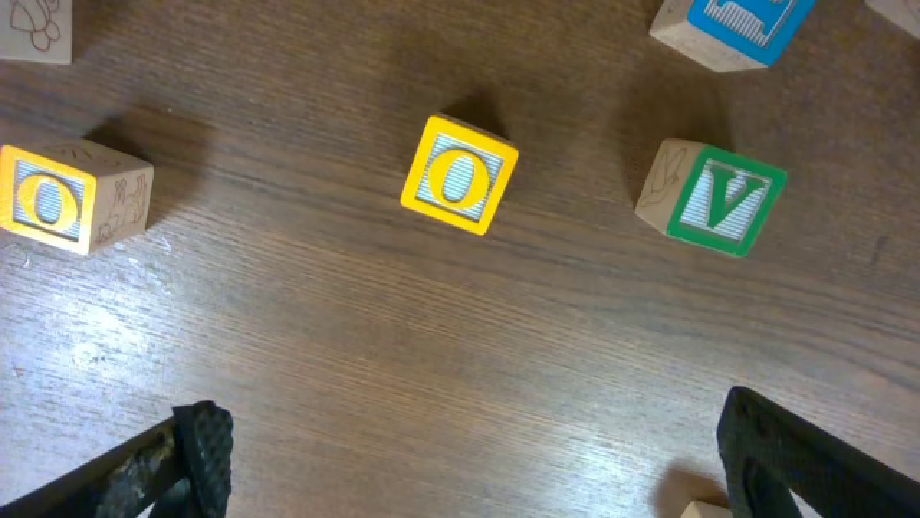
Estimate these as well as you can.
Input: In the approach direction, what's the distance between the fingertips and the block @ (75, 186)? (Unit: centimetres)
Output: 7.7 centimetres or so.
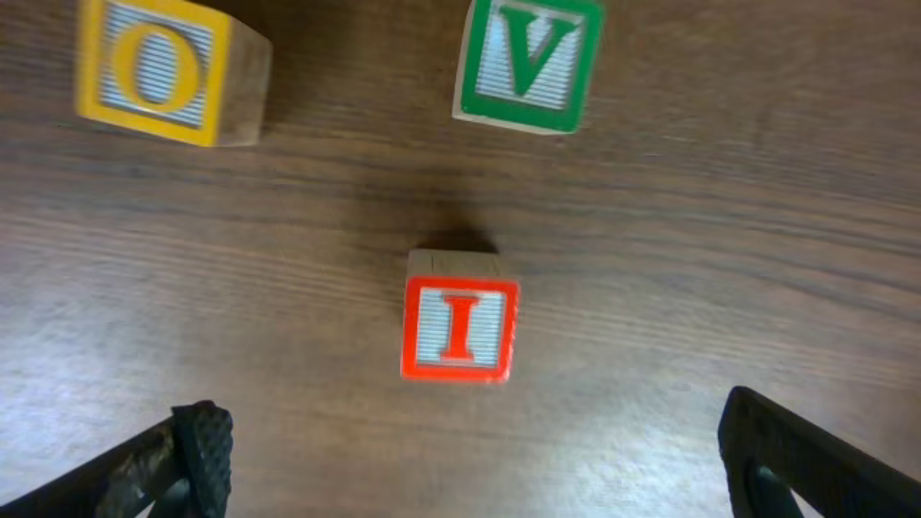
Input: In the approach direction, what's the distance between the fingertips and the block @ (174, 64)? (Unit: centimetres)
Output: 4.3 centimetres or so.
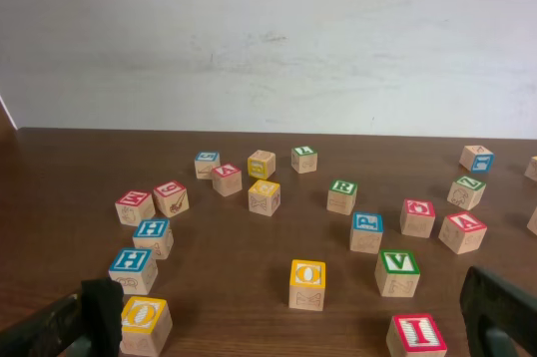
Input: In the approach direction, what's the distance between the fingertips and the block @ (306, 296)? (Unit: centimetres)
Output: 13.6 centimetres or so.
